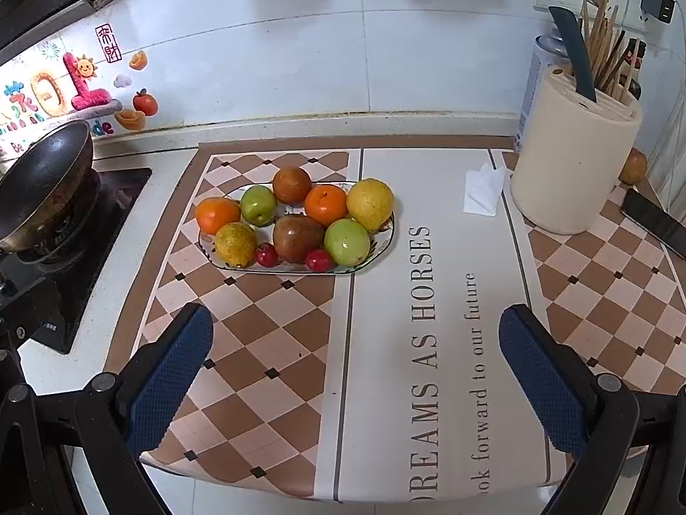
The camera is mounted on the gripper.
Distance between the green apple at (347, 241) and the cream knife block at (575, 161) please
In mm, please. No need to be exact. Just the number.
298
The yellow fruit at (370, 204): how wide, in mm? No need to be exact. Just the number.
62
How wide is the green apple at (347, 241) where the fingers would close on it, in mm? No need to be exact. Just the number.
52
For this image, determine the depth of the yellow fruit at (370, 204). In mm, please. No need to be exact. Just the number.
436
